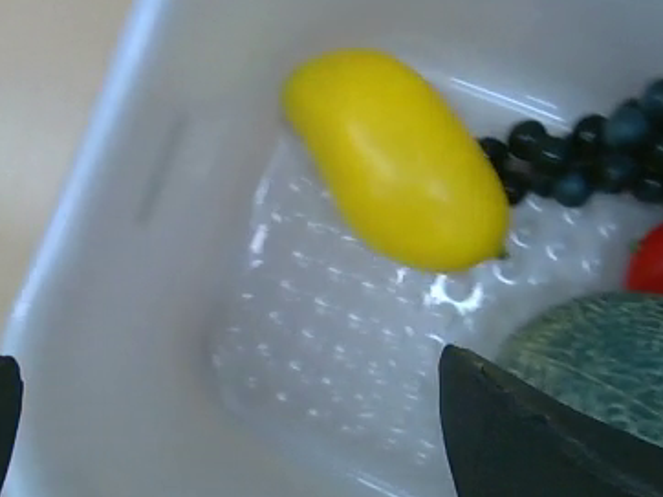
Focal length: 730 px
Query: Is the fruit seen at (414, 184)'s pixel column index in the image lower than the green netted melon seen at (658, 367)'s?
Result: yes
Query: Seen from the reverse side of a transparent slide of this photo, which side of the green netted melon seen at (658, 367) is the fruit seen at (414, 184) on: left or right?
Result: right
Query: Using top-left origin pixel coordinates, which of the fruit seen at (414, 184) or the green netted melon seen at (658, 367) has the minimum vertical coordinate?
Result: the fruit
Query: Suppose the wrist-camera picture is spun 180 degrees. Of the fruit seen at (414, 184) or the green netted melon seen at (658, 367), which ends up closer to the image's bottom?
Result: the fruit
